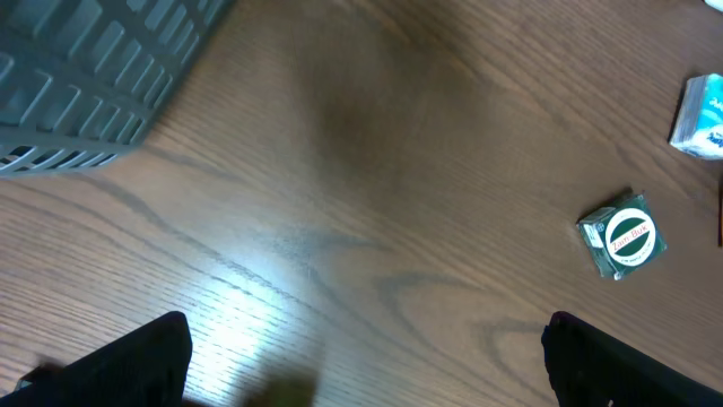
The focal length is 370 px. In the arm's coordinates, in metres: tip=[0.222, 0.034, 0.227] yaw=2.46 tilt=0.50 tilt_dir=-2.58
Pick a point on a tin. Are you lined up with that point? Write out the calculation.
Tin: at (620, 235)
Where the gripper would land: (316, 244)
Gap right in the picture ≈ 0.290 m
Gap up in the picture ≈ 0.010 m
Picture right, in the arm's axes = (cos(yaw), sin(yaw)) = (cos(2.46), sin(2.46)) = (-0.777, 0.630)
Picture up, in the arm's axes = (-sin(yaw), cos(yaw)) = (-0.630, -0.777)
Move = gap right × picture right + gap up × picture up = 0.290 × (-0.777, 0.630) + 0.010 × (-0.630, -0.777) = (-0.232, 0.175) m
Goal = tip + move = (0.222, 0.034) + (-0.232, 0.175) = (-0.010, 0.209) m
Distance to move = √((-0.232)² + 0.175²) = 0.291 m
Lined up (within 0.02 m)? 0.291 ≥ 0.02, so no
